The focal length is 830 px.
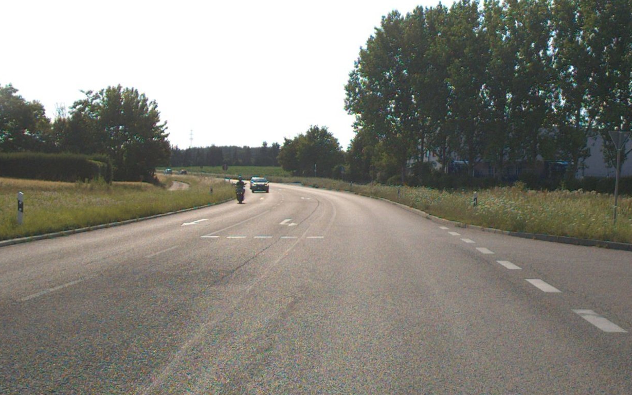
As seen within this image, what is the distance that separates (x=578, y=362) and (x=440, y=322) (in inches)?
86.3

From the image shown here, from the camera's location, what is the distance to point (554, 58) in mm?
77733

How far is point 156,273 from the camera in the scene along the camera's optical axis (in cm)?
1403

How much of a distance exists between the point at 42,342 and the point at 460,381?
4.11m

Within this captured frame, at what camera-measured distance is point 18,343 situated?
8021 millimetres

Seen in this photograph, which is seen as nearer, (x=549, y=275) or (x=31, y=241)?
(x=549, y=275)

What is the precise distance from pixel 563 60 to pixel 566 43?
5.42 metres

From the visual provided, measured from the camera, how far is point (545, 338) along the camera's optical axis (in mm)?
8193

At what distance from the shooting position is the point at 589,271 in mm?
13966

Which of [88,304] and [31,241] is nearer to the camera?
[88,304]

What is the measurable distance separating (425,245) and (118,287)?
9404 mm

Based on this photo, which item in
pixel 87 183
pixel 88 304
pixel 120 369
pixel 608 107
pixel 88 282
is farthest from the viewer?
pixel 608 107

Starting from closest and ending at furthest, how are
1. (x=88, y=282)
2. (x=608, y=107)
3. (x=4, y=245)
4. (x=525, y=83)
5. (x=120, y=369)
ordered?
(x=120, y=369) < (x=88, y=282) < (x=4, y=245) < (x=608, y=107) < (x=525, y=83)

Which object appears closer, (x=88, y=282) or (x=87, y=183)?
(x=88, y=282)

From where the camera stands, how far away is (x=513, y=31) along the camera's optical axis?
3059 inches

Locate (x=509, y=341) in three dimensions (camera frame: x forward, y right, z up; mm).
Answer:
(8010, 1889, -1337)

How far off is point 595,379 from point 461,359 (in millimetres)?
1181

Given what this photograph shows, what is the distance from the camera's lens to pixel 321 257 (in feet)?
54.4

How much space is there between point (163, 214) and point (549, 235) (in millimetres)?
18840

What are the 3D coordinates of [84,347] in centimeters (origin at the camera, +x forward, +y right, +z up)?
(785, -211, -130)

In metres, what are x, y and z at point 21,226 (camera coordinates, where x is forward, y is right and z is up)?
(21.91, -7.47, -0.69)

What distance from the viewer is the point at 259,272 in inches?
550

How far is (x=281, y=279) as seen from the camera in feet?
43.3
